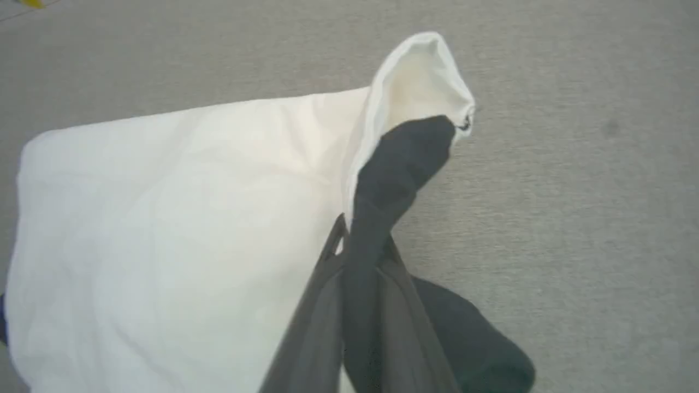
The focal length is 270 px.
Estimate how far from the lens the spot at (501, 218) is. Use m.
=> It's about 0.179 m away.
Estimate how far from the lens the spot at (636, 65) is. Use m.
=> It's about 0.185 m away.
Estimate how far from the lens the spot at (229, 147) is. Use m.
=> It's about 0.193 m away.
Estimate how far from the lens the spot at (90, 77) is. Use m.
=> It's about 0.243 m away.
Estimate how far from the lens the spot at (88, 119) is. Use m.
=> It's about 0.225 m away.
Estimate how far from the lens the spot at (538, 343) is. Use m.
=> It's about 0.161 m away.
